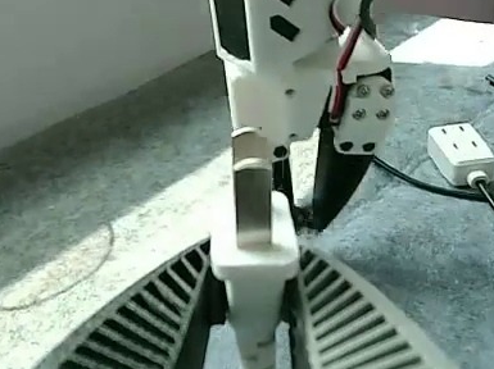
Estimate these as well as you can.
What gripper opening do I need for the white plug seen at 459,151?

37 millimeters

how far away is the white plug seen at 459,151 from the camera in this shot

365 millimeters

